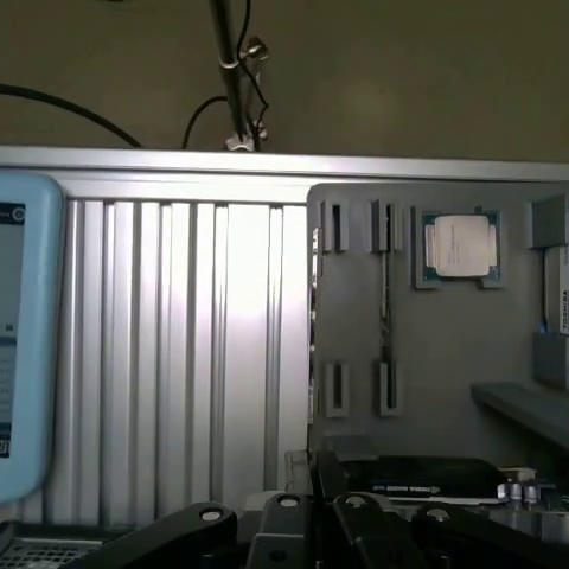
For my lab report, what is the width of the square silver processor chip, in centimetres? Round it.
Roughly 5 cm.
